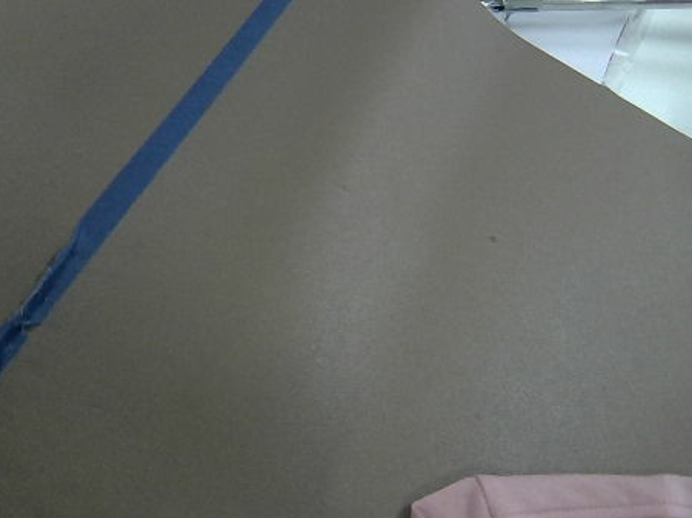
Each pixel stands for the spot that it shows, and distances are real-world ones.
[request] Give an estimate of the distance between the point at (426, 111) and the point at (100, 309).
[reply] 6.1 inches
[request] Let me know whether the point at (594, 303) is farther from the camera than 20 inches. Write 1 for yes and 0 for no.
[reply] 0
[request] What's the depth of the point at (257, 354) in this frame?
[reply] 8.7 inches
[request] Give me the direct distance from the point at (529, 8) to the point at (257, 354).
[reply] 14.3 inches
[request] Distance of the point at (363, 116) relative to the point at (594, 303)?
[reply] 4.5 inches
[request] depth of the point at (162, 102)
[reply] 10.0 inches
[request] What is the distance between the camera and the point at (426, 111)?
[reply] 11.6 inches
